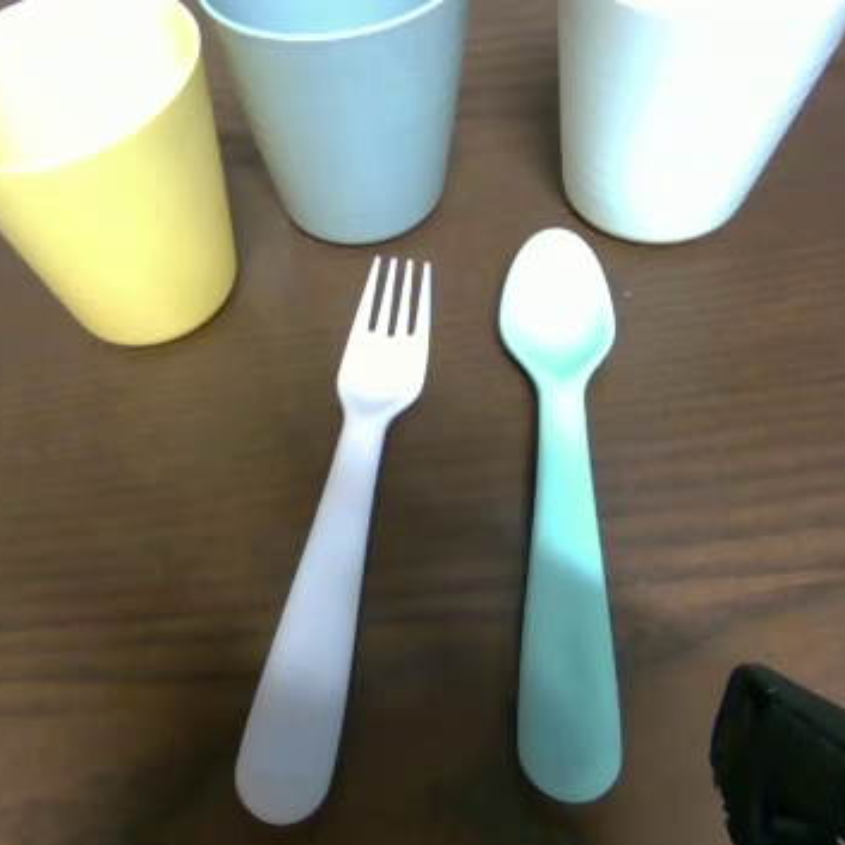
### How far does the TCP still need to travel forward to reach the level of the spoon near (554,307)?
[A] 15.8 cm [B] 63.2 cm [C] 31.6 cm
[A] 15.8 cm

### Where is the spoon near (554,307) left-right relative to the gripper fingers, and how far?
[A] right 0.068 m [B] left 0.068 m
[A] right 0.068 m

